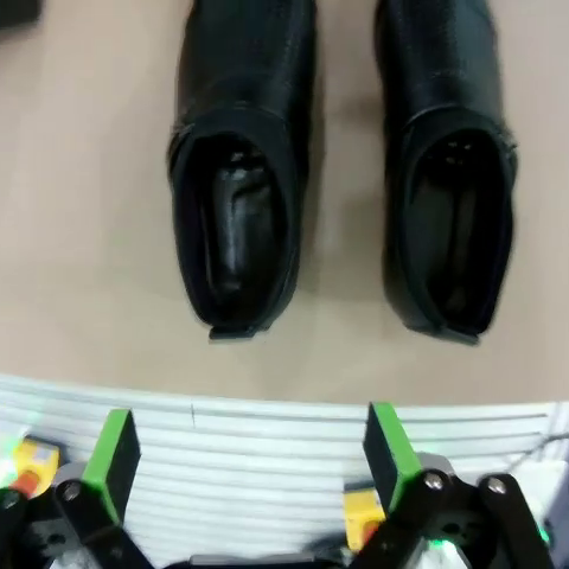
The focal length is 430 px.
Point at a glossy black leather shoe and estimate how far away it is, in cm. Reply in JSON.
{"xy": [217, 127], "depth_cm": 19.7}
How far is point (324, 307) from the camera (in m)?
0.319
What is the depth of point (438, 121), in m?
0.179
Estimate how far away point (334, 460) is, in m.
0.524
